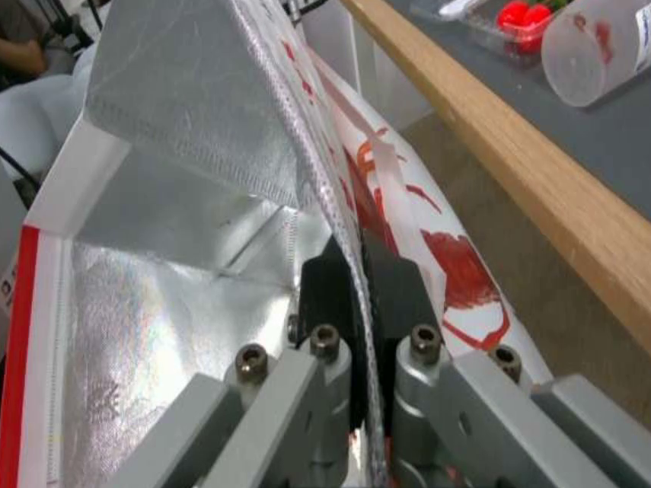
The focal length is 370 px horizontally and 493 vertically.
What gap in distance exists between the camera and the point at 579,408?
0.235ft

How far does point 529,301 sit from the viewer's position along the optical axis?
1.01 meters

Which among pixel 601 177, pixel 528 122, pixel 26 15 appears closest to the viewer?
pixel 601 177

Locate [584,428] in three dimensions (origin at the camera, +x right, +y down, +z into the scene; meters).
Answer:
(0.049, 0.026, 0.070)

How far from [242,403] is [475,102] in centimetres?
33.0

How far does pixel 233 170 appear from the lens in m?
0.21

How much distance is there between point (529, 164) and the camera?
282 mm

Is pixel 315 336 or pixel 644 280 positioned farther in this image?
pixel 644 280

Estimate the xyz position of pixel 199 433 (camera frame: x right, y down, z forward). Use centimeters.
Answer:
(-2.4, 2.8, 7.2)

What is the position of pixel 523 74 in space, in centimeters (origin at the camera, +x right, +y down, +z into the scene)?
(18.4, -11.8, 33.9)

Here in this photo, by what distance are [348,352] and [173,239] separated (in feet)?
0.65

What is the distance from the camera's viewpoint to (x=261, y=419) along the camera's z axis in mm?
71

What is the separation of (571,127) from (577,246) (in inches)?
3.69

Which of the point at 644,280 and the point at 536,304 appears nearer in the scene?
the point at 644,280

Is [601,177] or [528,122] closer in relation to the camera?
[601,177]

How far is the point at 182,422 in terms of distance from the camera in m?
0.07

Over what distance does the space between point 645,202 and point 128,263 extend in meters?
0.34

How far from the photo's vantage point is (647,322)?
0.645 ft

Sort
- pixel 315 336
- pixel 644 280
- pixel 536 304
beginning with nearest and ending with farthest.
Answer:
pixel 315 336 < pixel 644 280 < pixel 536 304

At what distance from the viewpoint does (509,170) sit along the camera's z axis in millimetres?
290

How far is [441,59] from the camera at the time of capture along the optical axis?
40.5cm

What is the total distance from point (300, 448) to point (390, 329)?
0.03 meters

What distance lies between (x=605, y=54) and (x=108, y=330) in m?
0.36
